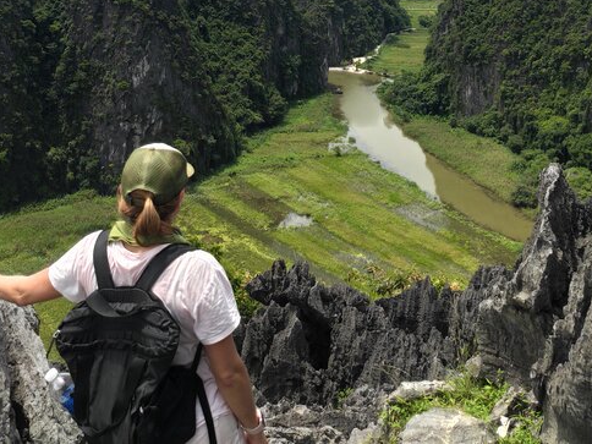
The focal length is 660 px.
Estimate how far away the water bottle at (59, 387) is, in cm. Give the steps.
Endpoints: (47, 371), (73, 412)
Physical size ≈ 38.4 cm
Size in the image = √((73 - 47)² + (412 - 371)²) = 49 px
Depth = focal length × physical size / size in the image = 660 × 38.4 / 49 = 517.2 cm
